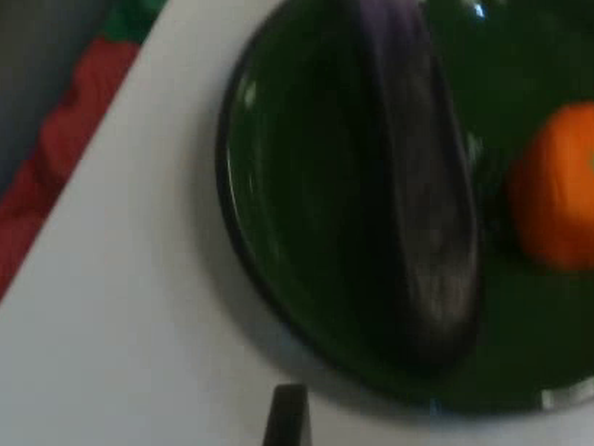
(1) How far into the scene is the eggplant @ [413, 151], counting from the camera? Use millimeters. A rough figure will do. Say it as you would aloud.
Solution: Three hundred sixty-seven millimetres.
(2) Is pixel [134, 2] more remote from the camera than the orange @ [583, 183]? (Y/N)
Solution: Y.
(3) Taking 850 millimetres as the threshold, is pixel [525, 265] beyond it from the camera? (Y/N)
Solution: N.
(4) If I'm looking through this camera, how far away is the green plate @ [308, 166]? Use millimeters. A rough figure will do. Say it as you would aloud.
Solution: Four hundred five millimetres.
